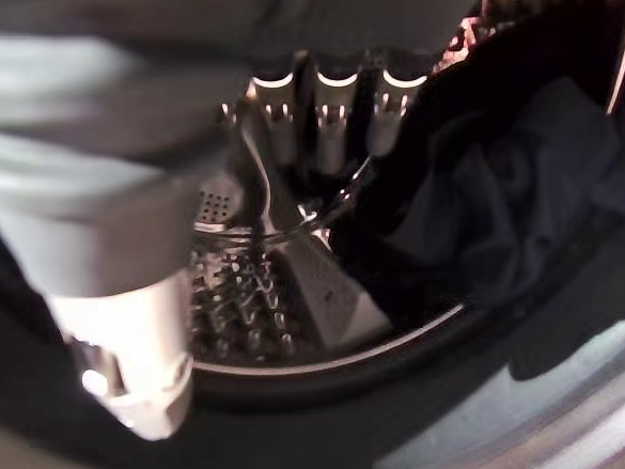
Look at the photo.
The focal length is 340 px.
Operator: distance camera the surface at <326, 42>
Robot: 0.07 m
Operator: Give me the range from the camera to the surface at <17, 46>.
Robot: 0.04 m
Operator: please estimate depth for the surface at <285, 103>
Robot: 0.13 m
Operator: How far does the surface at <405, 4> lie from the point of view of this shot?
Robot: 0.06 m
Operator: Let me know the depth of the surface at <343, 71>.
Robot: 0.12 m
